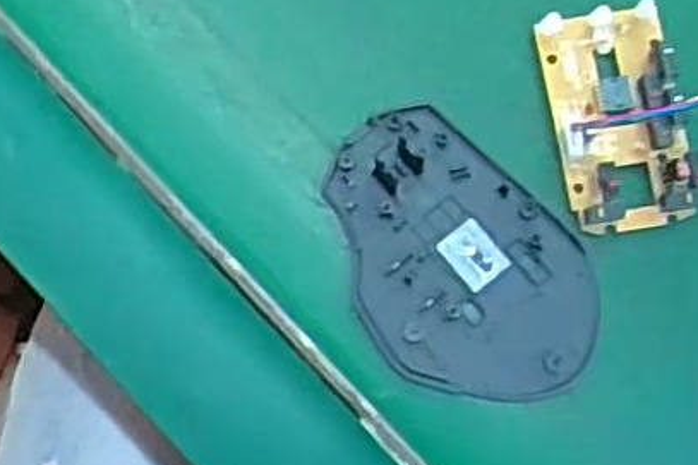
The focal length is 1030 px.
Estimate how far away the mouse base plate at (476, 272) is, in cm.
35.5
